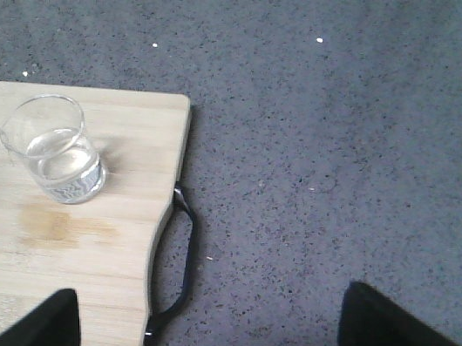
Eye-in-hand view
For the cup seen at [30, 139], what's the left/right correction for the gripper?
113 millimetres left
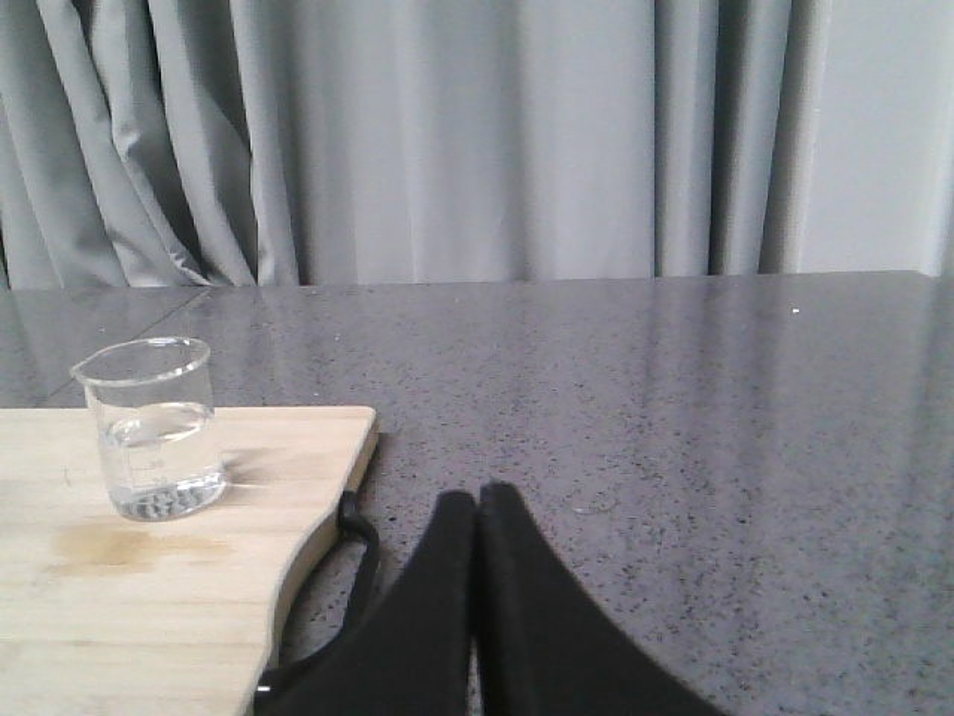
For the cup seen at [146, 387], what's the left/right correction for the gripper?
124 millimetres left
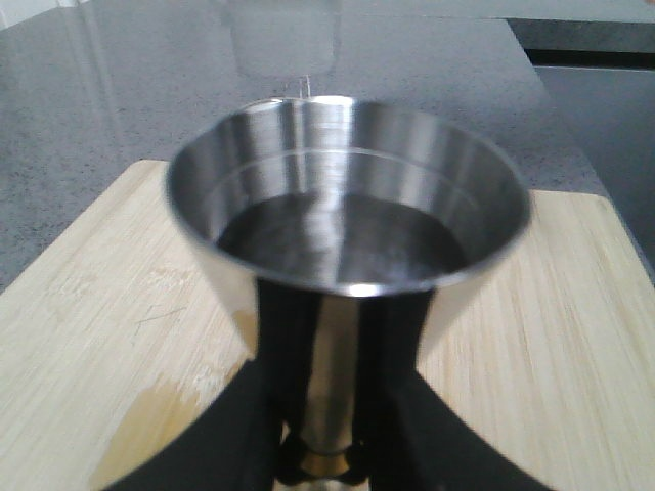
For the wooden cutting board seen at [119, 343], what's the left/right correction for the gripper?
79 millimetres left
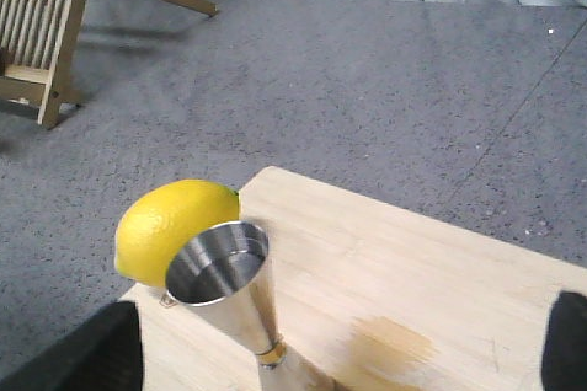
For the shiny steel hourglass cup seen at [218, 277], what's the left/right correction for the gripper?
57 millimetres left
